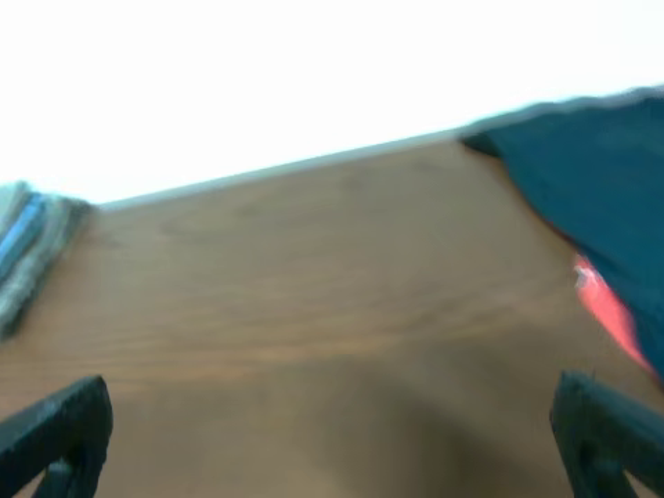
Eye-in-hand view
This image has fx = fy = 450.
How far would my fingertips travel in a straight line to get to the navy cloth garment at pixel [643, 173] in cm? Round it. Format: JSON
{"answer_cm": 44}
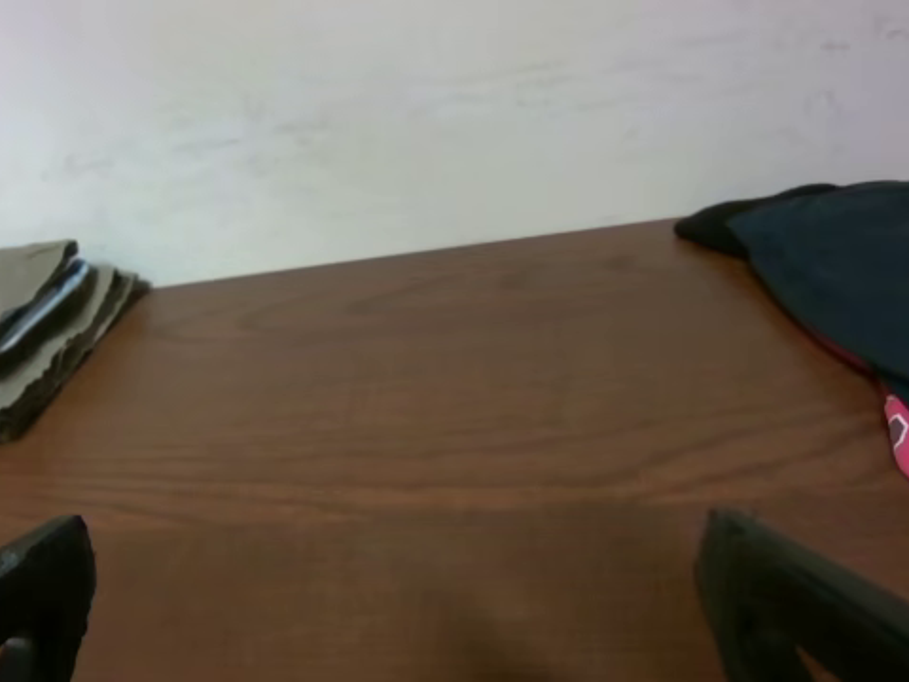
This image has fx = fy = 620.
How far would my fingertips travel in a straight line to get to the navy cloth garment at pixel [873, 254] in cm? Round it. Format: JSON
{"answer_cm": 43}
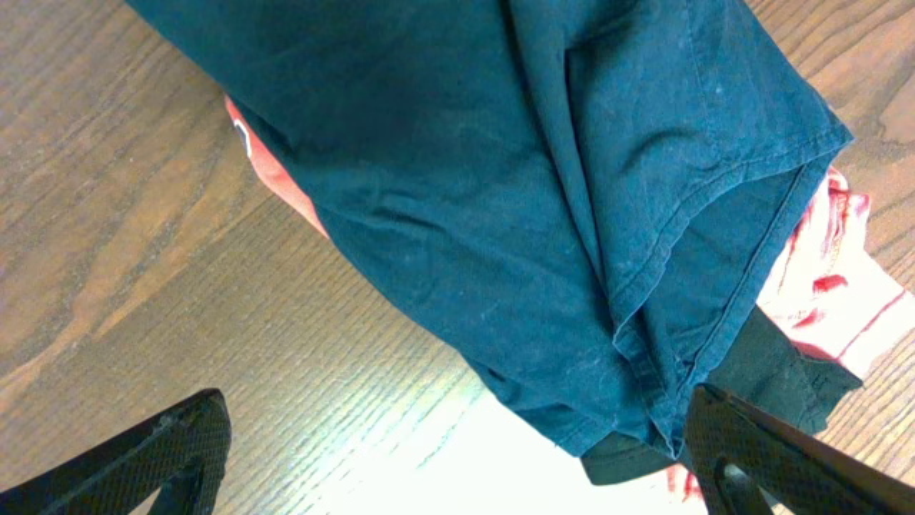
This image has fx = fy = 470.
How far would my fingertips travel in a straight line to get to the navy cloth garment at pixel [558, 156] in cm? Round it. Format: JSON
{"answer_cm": 15}
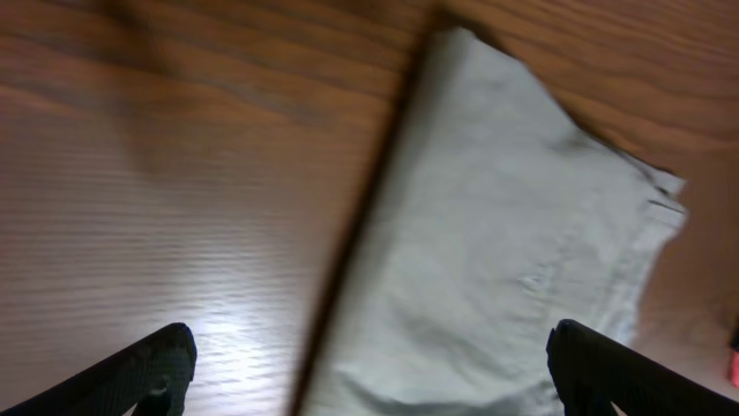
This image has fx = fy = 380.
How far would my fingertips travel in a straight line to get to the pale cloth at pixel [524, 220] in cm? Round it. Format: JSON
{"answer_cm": 20}
